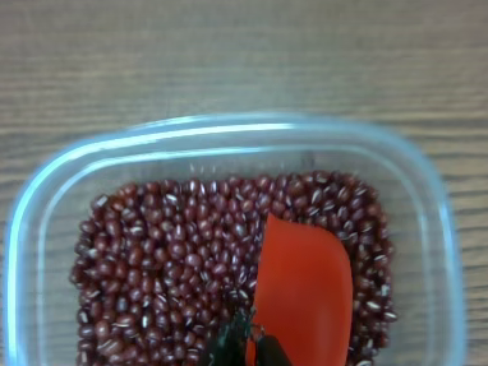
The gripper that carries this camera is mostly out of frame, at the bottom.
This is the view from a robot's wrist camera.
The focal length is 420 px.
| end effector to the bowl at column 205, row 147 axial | 7.6 centimeters |
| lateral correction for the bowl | left |
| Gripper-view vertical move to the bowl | up |
